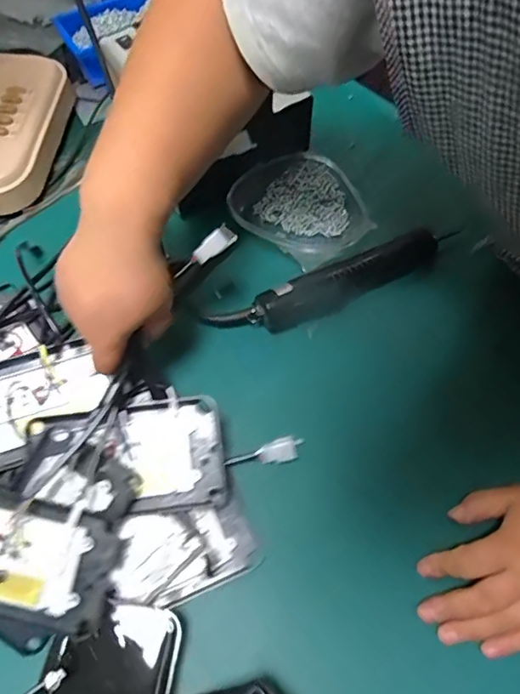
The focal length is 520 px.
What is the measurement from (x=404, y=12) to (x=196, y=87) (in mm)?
146

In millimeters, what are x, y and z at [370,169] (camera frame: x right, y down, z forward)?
(129, -206, 607)

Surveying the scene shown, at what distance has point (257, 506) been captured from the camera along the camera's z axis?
44.1 centimetres

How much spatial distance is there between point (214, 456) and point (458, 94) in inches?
12.18

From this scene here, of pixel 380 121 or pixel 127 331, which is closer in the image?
pixel 127 331

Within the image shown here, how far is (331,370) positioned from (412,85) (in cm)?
26.8

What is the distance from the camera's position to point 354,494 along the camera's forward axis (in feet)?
1.477

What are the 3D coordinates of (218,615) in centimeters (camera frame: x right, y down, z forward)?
(-3.2, 20.9, 40.7)

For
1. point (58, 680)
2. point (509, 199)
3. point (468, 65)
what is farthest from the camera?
point (58, 680)

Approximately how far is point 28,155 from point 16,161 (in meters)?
0.015

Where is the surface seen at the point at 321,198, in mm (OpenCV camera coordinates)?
(70, -169, 594)

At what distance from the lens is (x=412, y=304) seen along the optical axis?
1.723 ft

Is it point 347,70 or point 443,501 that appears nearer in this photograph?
point 347,70

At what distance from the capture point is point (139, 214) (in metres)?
0.362

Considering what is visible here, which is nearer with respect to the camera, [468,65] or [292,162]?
[468,65]

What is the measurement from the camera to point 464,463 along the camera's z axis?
461mm

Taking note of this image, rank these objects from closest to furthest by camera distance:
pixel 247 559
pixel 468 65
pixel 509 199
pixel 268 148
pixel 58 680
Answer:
pixel 468 65
pixel 509 199
pixel 58 680
pixel 247 559
pixel 268 148

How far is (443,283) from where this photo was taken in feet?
1.733

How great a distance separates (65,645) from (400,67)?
441 millimetres

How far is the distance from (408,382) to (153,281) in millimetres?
259

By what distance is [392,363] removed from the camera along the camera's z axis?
50.5 centimetres

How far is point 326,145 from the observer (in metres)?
0.651

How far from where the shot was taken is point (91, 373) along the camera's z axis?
44.9cm
